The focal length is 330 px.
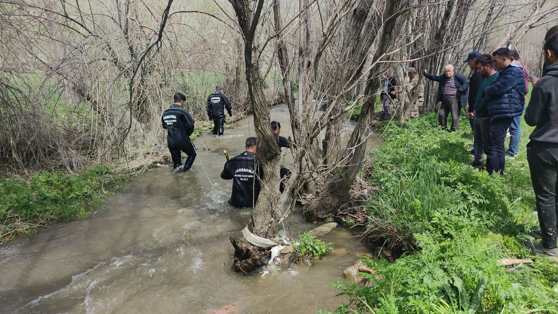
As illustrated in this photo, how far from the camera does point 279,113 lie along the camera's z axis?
43.5 ft

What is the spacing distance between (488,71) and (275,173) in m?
3.80

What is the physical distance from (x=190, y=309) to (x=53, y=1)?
721cm

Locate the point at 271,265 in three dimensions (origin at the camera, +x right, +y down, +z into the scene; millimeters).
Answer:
(-90, 1351, 4055)

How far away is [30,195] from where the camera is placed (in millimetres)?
5512

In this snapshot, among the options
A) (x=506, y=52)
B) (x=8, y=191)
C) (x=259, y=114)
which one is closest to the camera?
(x=259, y=114)

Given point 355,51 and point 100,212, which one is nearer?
point 355,51

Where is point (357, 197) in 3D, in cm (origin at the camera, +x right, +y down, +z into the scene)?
(125, 64, 515)

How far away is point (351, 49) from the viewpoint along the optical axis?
15.5 feet

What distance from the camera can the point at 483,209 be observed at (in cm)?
391

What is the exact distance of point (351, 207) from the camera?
17.0 ft

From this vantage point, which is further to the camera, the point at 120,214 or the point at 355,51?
the point at 120,214

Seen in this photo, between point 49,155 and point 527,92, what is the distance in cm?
900

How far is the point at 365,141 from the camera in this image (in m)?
4.53

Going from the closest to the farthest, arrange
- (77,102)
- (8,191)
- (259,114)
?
1. (259,114)
2. (8,191)
3. (77,102)

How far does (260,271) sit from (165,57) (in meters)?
5.67

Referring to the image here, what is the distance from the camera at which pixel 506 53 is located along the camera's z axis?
4.57m

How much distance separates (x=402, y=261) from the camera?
2959 millimetres

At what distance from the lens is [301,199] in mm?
5441

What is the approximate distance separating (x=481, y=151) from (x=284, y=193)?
3574 mm

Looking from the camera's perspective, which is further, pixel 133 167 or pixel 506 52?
pixel 133 167

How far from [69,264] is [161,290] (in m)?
1.51

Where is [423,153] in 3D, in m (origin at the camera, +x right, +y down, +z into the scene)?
(2.52, -0.06, 5.66)
